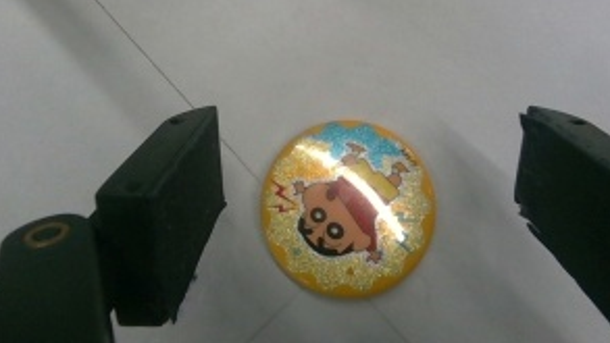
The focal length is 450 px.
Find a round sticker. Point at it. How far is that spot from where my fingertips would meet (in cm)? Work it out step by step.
Where the fingertips would meet: pixel (363, 144), depth ≈ 11.2 cm
Round sticker: pixel (348, 200), depth ≈ 11.1 cm
Ahead = object depth − fingertip depth = 11.1 − 11.2 = -0.1 cm
Right of the fingertips ≈ -0.4 cm
Down from the fingertips ≈ 1.4 cm
Total distance = √(ahead² + right² + down²) = √((-0.1)² + (-0.4)² + 1.4²) = 1.5 cm
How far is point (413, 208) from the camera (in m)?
0.11
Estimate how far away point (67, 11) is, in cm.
13.4
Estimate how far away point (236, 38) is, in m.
0.13
